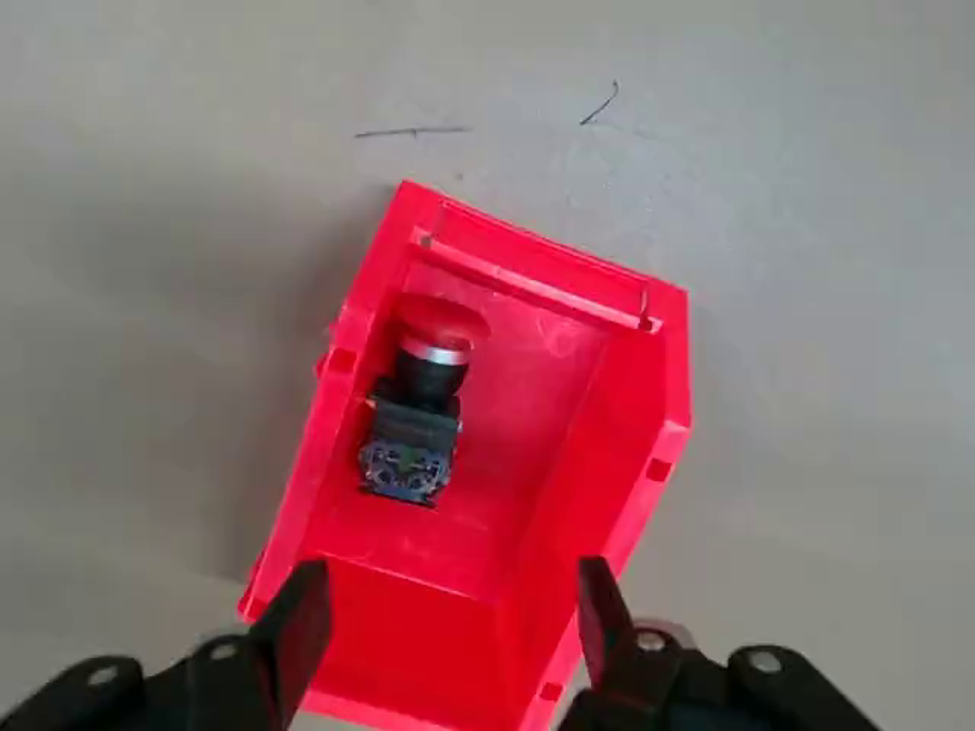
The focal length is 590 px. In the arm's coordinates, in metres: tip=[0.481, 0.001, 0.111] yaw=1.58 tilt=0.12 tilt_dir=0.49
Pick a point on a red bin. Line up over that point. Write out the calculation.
Red bin: at (503, 520)
Spot straight below the gripper: (457, 472)
Error right in the picture ≈ 0.019 m
Error up in the picture ≈ -0.034 m
Picture right, in the arm's axes = (cos(yaw), sin(yaw)) = (cos(1.58), sin(1.58)) = (-0.009, 1.000)
Picture up, in the arm's axes = (-sin(yaw), cos(yaw)) = (-1.000, -0.009)
Move = error right * picture right + error up * picture up = 0.019 * (-0.009, 1.000) + (-0.034) * (-1.000, -0.009) = (0.034, 0.019) m
New position = tip + move = (0.481, 0.001) + (0.034, 0.019) = (0.515, 0.020) m
Length of the move = sqrt(0.034^2 + 0.019^2) = 0.039 m
Lined up already (within 0.02 m)? 0.039 >= 0.02, so no
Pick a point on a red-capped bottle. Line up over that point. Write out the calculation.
Red-capped bottle: at (419, 408)
Spot straight below the gripper: (457, 472)
Error right in the picture ≈ -0.014 m
Error up in the picture ≈ 0.025 m
Picture right, in the arm's axes = (cos(yaw), sin(yaw)) = (cos(1.58), sin(1.58)) = (-0.009, 1.000)
Picture up, in the arm's axes = (-sin(yaw), cos(yaw)) = (-1.000, -0.009)
Move = error right * picture right + error up * picture up = -0.014 * (-0.009, 1.000) + 0.025 * (-1.000, -0.009) = (-0.025, -0.014) m
New position = tip + move = (0.481, 0.001) + (-0.025, -0.014) = (0.456, -0.013) m
Length of the move = sqrt((-0.025)^2 + (-0.014)^2) = 0.029 m
Lined up already (within 0.02 m)? 0.029 >= 0.02, so no
